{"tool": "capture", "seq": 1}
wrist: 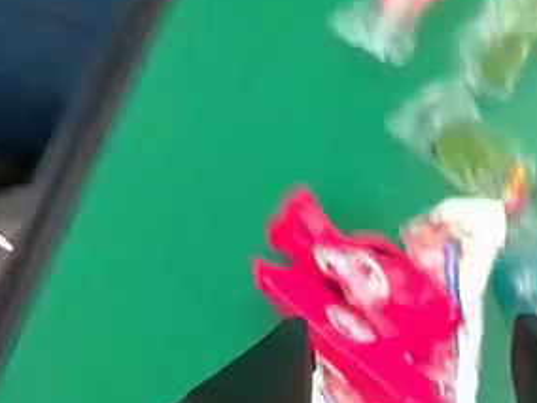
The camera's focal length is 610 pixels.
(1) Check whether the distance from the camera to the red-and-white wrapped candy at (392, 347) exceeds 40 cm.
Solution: no
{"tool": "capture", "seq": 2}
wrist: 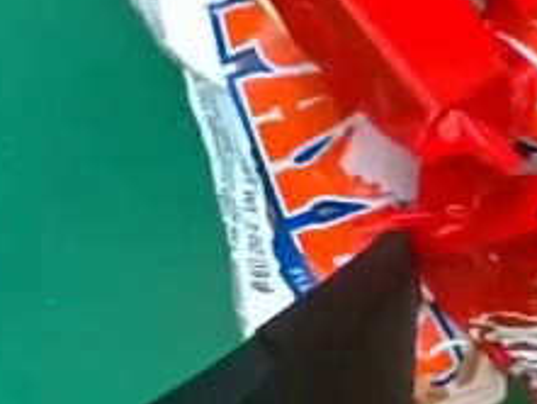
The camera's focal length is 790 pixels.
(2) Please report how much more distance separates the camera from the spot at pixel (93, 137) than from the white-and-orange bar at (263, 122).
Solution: 2.7 cm
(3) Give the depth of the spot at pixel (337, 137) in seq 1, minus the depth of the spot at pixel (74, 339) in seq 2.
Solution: 11.5 cm
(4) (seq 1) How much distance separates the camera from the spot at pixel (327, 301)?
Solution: 23.2 cm
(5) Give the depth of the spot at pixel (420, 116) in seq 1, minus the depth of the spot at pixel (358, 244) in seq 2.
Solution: 14.7 cm
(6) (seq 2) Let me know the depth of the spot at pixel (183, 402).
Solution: 6.6 cm
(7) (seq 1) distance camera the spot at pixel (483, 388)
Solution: 23.8 cm
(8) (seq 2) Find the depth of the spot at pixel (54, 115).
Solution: 14.0 cm
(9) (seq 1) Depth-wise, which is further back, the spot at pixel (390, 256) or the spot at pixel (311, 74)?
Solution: the spot at pixel (311, 74)
